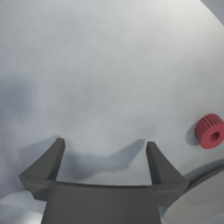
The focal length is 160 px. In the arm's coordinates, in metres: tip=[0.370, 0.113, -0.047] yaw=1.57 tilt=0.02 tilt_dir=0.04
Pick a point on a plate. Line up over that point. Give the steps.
Plate: pixel (215, 193)
Going straight down, the gripper lands at: (105, 137)
Gap right in the picture ≈ 0.182 m
Gap up in the picture ≈ -0.117 m
Picture right, in the arm's axes = (cos(yaw), sin(yaw)) = (cos(1.57), sin(1.57)) = (0.001, 1.000)
Picture up, in the arm's axes = (-sin(yaw), cos(yaw)) = (-1.000, 0.001)
Move = gap right * picture right + gap up * picture up = 0.182 * (0.001, 1.000) + (-0.117) * (-1.000, 0.001) = (0.117, 0.182) m
Target = tip + move = (0.370, 0.113) + (0.117, 0.182) = (0.487, 0.295) m
Distance to move = sqrt(0.117^2 + 0.182^2) = 0.216 m
Lined up before the move (within 0.02 m)? 0.216 >= 0.02, so no
